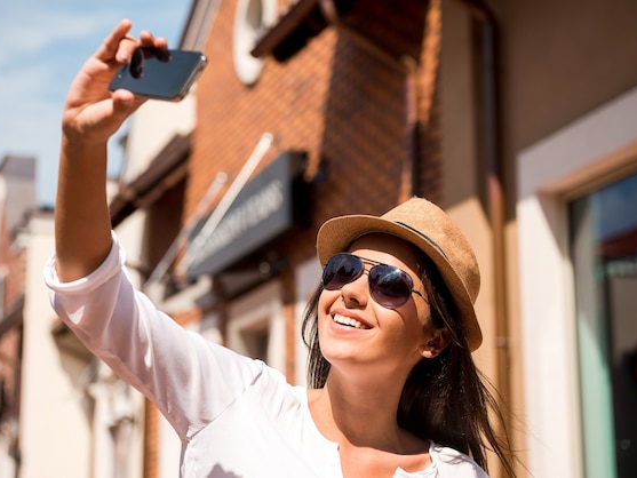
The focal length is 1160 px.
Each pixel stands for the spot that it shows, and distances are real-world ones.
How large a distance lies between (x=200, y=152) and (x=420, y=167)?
4739 millimetres

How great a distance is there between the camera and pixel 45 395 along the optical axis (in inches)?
738

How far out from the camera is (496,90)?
6777 mm

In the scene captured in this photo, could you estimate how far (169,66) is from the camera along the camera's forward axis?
240cm

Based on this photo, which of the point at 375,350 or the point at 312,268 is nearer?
the point at 375,350

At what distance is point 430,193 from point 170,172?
19.0 feet

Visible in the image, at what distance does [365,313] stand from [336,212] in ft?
18.4

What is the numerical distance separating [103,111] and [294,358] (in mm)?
6879

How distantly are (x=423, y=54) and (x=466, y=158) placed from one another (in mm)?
1129

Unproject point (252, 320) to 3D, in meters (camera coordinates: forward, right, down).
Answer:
(10.06, -0.57, 0.71)

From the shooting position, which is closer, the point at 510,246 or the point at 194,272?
the point at 510,246

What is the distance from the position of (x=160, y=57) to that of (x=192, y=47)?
10501 mm

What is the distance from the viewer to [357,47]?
8550 mm

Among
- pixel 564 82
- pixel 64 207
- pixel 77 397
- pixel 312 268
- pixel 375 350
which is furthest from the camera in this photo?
pixel 77 397

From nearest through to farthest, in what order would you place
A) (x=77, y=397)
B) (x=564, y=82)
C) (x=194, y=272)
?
(x=564, y=82) → (x=194, y=272) → (x=77, y=397)

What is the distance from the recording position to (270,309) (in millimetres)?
9653

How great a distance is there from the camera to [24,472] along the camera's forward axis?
18.9 metres

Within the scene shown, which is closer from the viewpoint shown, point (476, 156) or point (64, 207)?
point (64, 207)

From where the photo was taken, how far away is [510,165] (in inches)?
263

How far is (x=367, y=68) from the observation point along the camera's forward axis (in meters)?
8.38

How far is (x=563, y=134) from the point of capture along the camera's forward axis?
6127mm

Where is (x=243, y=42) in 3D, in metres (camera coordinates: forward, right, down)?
(10.95, -0.71, -1.85)

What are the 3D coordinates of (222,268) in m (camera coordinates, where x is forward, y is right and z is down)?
(10.29, -0.85, 0.26)
